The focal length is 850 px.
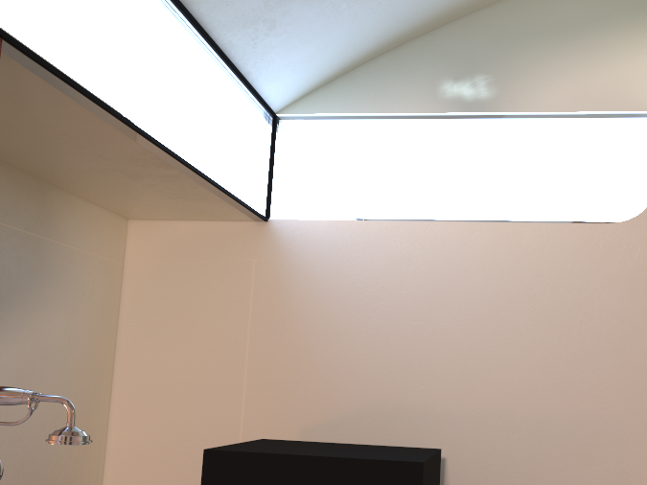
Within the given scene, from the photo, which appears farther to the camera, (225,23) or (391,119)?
(391,119)

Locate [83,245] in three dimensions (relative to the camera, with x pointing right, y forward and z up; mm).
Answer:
(-1199, 4358, -21)

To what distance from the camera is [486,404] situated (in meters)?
4.21

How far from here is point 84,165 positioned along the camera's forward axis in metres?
3.66

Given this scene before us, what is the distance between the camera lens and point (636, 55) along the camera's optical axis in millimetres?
4428

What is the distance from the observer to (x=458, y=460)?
419 centimetres

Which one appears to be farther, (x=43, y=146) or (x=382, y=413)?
(x=382, y=413)

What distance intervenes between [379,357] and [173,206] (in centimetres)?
130

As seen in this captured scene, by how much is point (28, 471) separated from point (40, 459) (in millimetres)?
103

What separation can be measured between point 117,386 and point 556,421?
7.68 feet

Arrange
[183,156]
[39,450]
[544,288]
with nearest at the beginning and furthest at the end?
[183,156] < [39,450] < [544,288]

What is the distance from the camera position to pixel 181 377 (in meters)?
4.59

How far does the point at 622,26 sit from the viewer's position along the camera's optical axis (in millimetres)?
4484

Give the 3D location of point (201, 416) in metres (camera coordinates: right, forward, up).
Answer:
(-0.65, 4.52, -0.93)

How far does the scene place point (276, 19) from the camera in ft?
13.0

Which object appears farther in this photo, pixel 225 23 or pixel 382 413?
pixel 382 413

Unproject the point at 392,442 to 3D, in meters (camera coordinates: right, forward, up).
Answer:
(0.35, 4.28, -1.02)

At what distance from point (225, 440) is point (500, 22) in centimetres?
269

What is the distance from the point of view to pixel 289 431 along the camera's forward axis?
441 cm

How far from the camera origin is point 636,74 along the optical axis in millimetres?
4402

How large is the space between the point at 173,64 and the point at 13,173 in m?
0.87

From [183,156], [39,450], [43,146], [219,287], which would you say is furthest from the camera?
[219,287]

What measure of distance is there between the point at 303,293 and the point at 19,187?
150 centimetres
